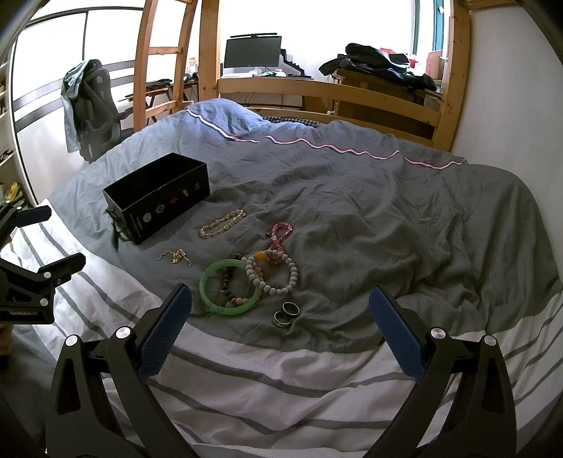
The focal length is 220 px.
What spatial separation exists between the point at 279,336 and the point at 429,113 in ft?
3.282

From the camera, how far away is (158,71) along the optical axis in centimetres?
176.6

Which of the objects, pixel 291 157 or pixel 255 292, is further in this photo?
pixel 291 157

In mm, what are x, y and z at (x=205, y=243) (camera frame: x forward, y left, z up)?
(298, 108, -23)

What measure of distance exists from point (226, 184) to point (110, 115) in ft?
4.503

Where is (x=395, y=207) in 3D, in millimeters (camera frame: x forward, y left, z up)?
(318, -184, 33)

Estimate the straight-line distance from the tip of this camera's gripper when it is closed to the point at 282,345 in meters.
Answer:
0.114

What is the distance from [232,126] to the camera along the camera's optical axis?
2.016 feet

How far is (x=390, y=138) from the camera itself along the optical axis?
1.931 feet

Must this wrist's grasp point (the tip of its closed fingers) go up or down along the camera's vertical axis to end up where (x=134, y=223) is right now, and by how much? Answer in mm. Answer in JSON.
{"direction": "up", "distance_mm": 43}

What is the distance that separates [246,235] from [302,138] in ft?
1.230

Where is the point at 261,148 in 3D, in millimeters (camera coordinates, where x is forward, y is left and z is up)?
(521, 49, 197)

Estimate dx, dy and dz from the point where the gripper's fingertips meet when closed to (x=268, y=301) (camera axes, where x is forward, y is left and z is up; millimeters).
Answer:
(115, 16, -49)

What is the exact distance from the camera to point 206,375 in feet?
0.498

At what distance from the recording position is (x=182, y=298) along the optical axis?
0.094 meters

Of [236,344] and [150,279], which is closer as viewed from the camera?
[236,344]

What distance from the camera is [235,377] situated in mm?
154

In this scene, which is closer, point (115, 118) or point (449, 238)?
point (449, 238)

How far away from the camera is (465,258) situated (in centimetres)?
26.5

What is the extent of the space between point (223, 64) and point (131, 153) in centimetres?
176.7

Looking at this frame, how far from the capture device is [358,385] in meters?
0.159

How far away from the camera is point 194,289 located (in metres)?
0.241

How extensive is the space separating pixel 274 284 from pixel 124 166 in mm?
451

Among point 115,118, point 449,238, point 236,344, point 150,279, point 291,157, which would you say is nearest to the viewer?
point 236,344

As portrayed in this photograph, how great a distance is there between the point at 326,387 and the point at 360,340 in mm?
60

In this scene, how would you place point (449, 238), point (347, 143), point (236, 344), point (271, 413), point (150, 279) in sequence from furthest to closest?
point (347, 143), point (449, 238), point (150, 279), point (236, 344), point (271, 413)

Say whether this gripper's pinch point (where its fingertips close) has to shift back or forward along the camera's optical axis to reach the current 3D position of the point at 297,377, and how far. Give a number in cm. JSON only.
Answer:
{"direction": "forward", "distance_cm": 4.3}
